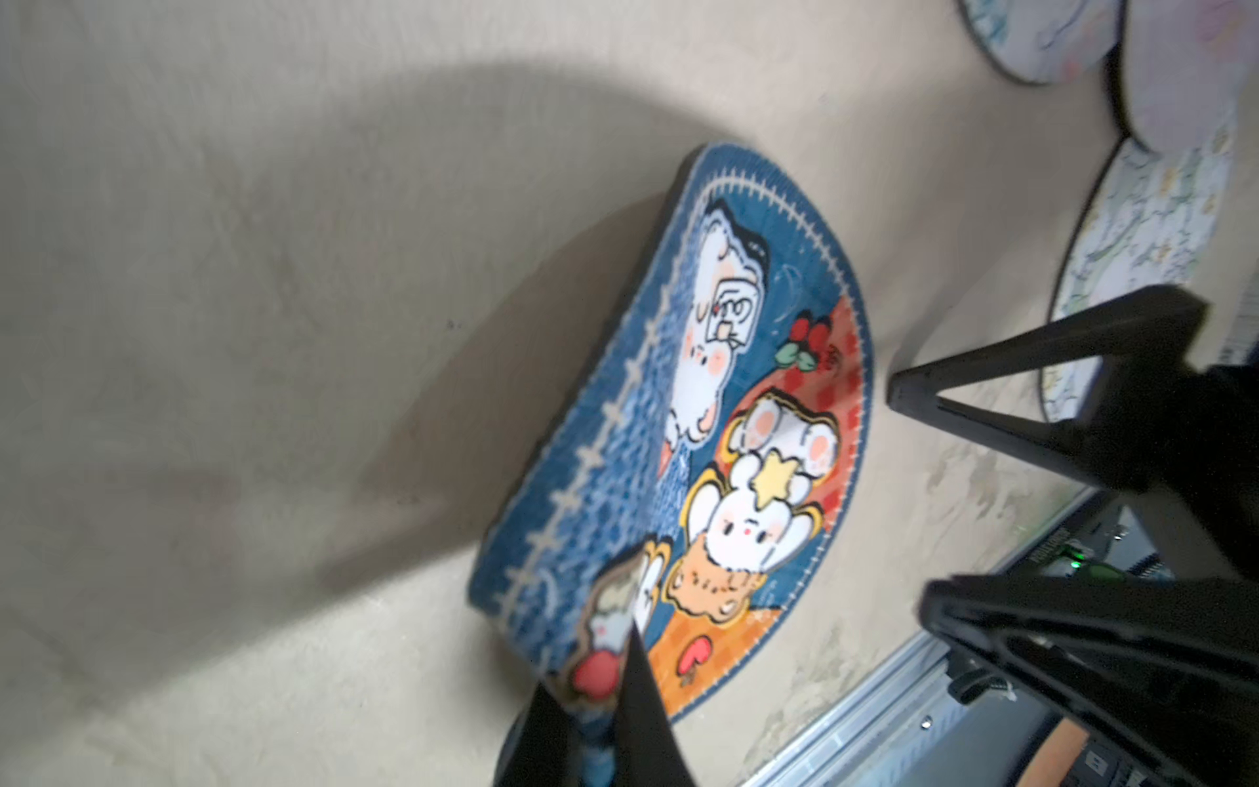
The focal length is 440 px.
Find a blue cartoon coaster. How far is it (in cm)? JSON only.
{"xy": [675, 509], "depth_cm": 13.0}
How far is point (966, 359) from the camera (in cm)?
14.9
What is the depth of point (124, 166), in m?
0.065
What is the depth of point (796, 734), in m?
0.218
